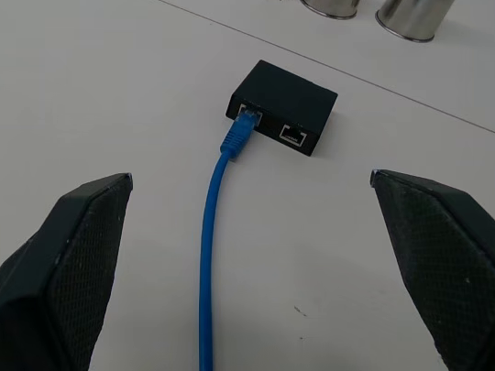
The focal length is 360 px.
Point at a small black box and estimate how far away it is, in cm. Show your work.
Pixel: (295, 107)
Opposite edges: (239, 86), (323, 125)
Apparent span = √((323 − 239)² + (125 − 86)²) = 93 px
Physical span ≈ 5.3 cm
Distance from the camera = focal length × physical span / apparent span = 360 × 5.3 / 93 = 20.5 cm
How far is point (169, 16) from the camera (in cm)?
29.7
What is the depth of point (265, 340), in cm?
13.8
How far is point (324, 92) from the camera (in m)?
0.227
